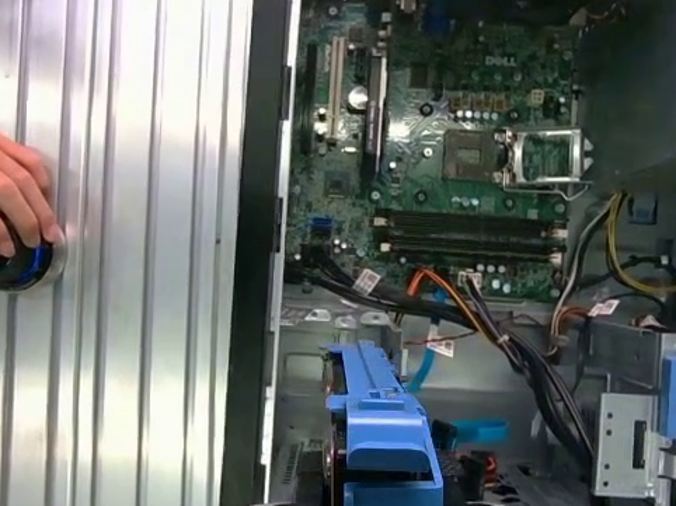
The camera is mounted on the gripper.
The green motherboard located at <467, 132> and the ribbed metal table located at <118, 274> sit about 32.4 cm from each other.
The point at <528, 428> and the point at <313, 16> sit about 39.8 cm from each other.
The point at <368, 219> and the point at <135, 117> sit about 22.5 cm from each other.
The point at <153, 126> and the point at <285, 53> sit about 21.8 cm from each other.
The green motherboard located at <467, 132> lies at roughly 46.9 cm from the camera.
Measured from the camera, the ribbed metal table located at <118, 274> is 48.6 cm away.
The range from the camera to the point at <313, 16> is 47.5 cm.
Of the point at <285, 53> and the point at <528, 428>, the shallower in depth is the point at <285, 53>.
